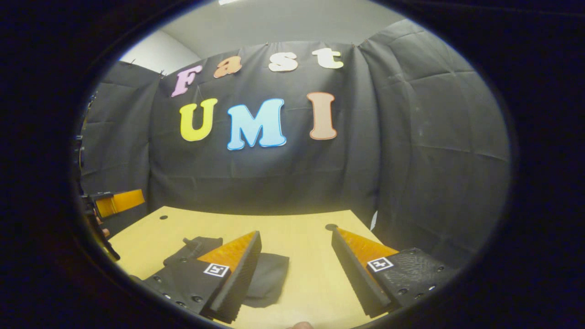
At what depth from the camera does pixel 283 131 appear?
79.0 cm

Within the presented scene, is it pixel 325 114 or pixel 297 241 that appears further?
pixel 325 114

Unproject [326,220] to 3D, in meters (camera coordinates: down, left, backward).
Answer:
(0.285, -0.159, -0.656)

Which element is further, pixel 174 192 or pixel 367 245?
pixel 174 192

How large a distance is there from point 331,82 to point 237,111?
625mm

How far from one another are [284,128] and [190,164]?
65.3cm

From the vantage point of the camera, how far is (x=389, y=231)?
645 mm

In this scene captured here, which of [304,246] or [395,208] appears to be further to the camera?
[395,208]

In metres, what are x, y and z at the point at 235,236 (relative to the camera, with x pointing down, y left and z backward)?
(0.327, 0.247, -0.531)

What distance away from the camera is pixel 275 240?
51.4 centimetres

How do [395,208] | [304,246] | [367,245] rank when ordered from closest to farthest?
[367,245] → [304,246] → [395,208]

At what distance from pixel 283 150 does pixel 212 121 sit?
51.3 cm

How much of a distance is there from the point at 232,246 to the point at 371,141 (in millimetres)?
894

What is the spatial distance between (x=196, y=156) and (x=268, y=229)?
0.660 metres

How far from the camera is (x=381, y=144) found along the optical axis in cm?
78.5

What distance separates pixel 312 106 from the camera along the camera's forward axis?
77.7cm

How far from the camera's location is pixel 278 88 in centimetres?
77.8

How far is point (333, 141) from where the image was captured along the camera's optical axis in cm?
80.2

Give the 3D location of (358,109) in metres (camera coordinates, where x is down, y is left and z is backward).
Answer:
(-0.407, -0.401, -0.765)

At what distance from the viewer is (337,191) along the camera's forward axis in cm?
82.2

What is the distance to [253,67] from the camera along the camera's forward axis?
0.764 metres

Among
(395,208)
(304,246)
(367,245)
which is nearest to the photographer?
(367,245)

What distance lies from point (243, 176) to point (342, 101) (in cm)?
78.0
